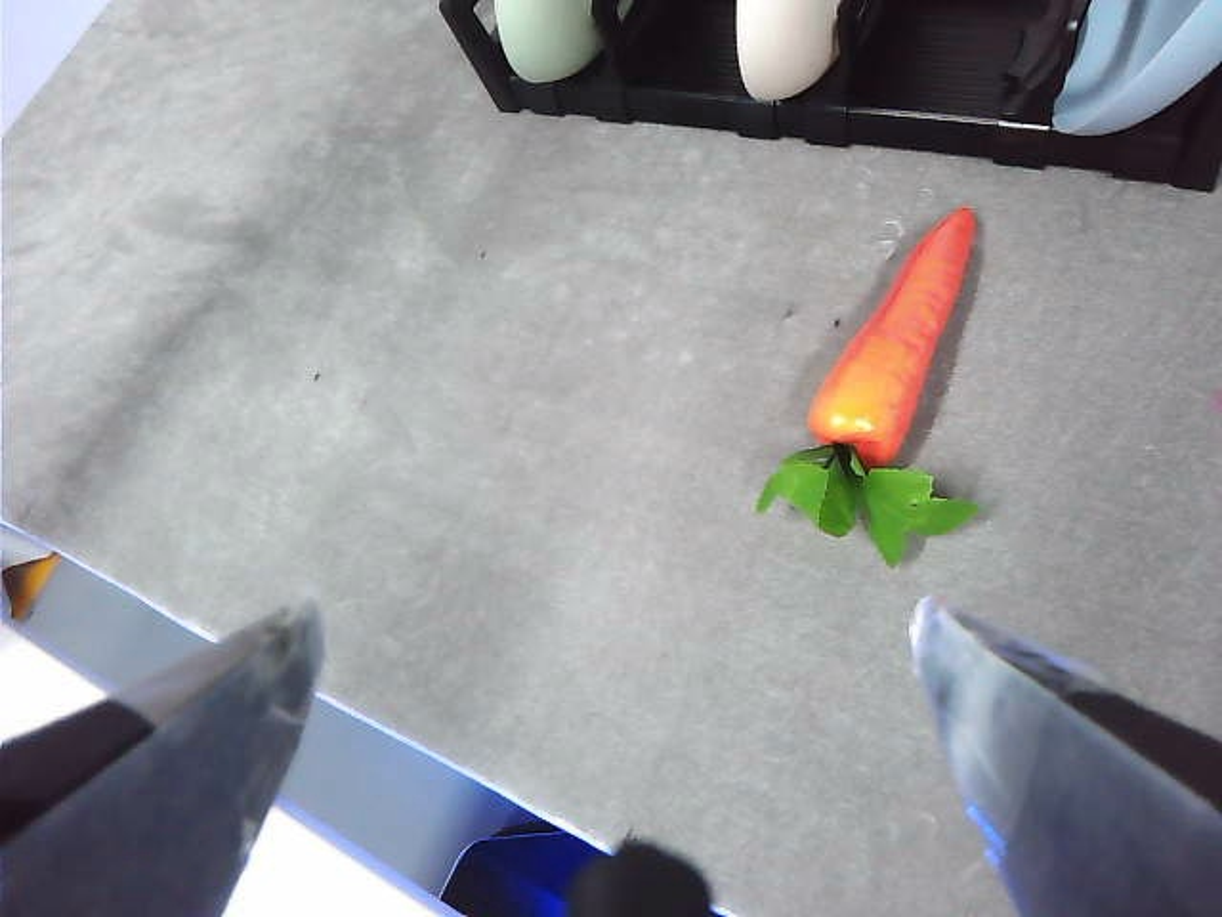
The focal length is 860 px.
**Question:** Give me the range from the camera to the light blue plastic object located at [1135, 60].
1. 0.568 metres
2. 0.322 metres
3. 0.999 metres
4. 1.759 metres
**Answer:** 2.

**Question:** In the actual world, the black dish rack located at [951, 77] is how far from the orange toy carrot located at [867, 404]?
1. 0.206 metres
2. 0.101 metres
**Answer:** 1.

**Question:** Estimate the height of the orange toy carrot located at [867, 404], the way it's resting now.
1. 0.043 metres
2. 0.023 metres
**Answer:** 1.

